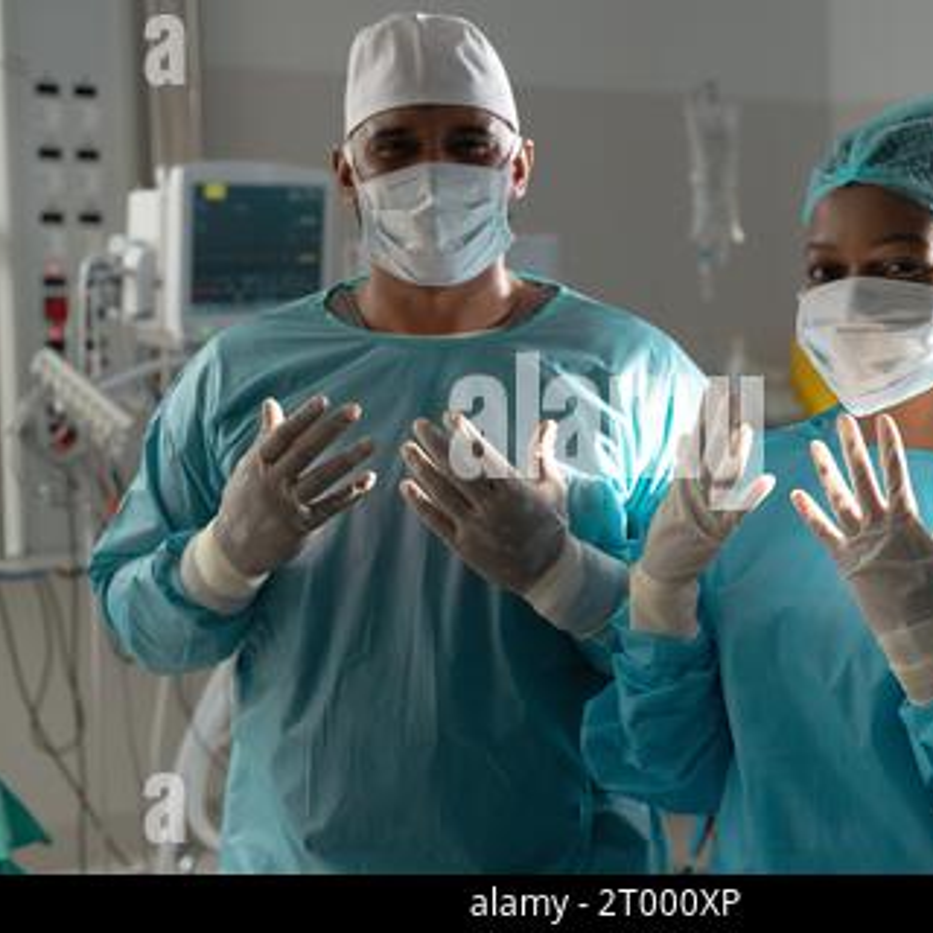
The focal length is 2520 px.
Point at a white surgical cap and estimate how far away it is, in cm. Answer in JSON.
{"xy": [424, 68], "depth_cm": 248.7}
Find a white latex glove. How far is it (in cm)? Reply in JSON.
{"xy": [896, 561], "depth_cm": 213.7}
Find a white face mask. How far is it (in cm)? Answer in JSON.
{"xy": [881, 339], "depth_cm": 229.6}
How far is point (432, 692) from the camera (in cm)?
259.2
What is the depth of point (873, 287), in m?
2.275
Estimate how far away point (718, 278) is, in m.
2.589
